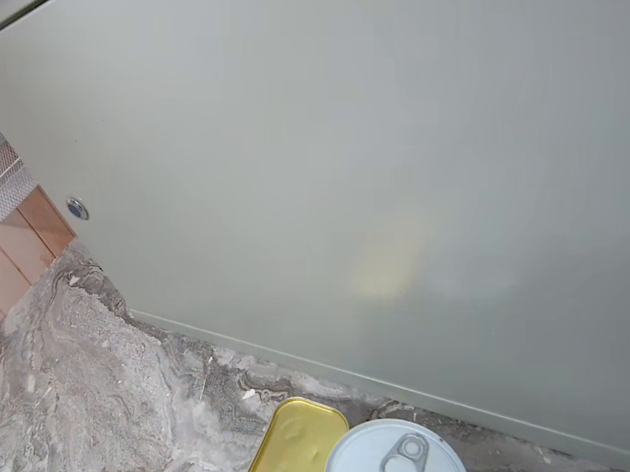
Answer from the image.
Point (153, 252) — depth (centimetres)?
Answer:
39.1
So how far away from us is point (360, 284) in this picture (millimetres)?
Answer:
302
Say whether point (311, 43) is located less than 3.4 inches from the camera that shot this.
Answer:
No.
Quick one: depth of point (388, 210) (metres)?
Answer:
0.253
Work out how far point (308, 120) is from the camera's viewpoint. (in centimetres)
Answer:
23.2
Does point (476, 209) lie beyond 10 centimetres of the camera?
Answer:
Yes.
